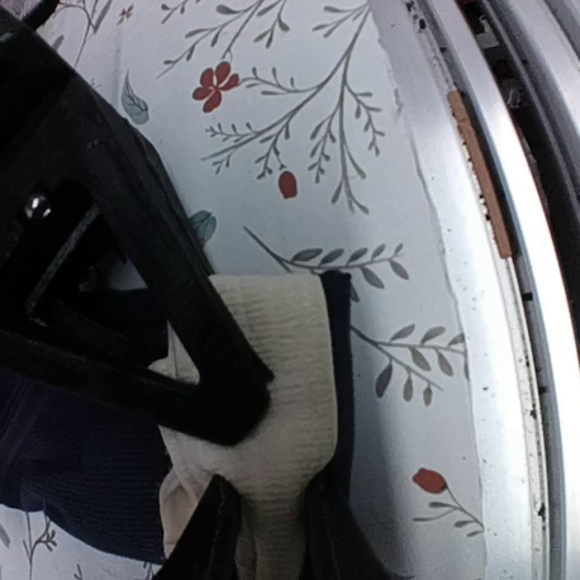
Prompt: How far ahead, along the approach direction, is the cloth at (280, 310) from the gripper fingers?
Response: Roughly 1.8 cm

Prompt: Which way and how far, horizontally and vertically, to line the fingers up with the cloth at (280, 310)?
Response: 0.1 cm right, then 3.9 cm up

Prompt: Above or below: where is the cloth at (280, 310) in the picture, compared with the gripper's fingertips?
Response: Above

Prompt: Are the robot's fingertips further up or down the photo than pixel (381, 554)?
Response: Up

